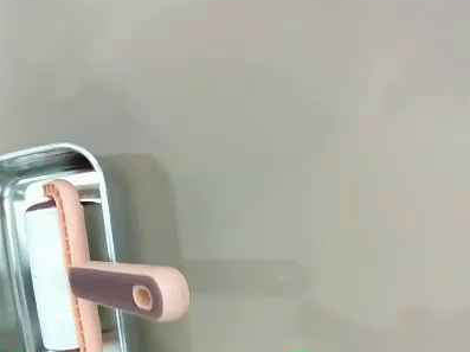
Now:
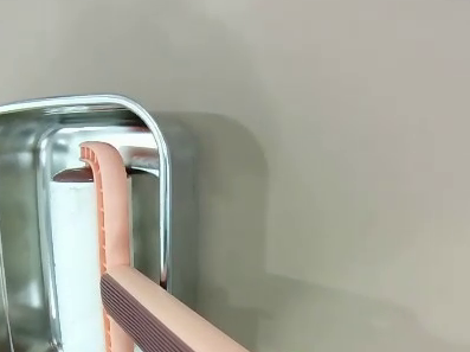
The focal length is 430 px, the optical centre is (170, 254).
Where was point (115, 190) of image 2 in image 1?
[73, 208]
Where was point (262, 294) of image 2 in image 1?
[184, 275]
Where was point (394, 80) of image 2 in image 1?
[249, 105]
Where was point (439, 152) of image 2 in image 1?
[289, 147]
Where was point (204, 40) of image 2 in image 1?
[117, 103]
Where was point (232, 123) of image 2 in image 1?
[144, 157]
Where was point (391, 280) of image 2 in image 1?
[274, 243]
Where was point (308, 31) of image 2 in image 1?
[187, 85]
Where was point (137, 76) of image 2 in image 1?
[73, 134]
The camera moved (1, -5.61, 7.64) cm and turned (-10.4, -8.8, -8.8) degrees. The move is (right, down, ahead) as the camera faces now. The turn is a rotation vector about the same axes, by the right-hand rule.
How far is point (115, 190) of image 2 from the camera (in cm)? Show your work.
Match in image 1: (73, 208)
Lens distortion: small
Without the rotation = (73, 208) rotated by (10.4, 8.8, 8.8) degrees = (152, 119)
Disparity in y = 119 - 190 = -71 px
Pixels from centre = 119 - 254 = -135 px
Depth = (focal length × move down - pixels from centre × move ahead) / disparity = (430 × (-5.61) - (-135) × 7.64) / (-71) = (-2412.3 - (-1031.4)) / (-71) = -1380.9 / (-71) = 19.4 cm
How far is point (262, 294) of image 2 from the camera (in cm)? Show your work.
Match in image 1: (184, 275)
Lens distortion: small
Without the rotation = (184, 275) rotated by (10.4, 8.8, 8.8) degrees = (254, 204)
Disparity in y = 204 - 294 = -90 px
Pixels from centre = 204 - 254 = -50 px
Depth = (focal length × move down - pixels from centre × move ahead) / disparity = (430 × (-5.61) - (-50) × 7.64) / (-90) = (-2412.3 - (-382)) / (-90) = -2030.3 / (-90) = 22.6 cm
